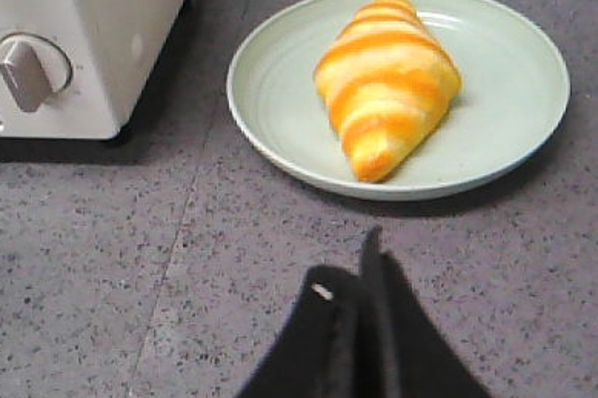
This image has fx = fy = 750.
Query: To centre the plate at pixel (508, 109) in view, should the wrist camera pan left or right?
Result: Right
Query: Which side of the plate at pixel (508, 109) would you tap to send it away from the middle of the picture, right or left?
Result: Left
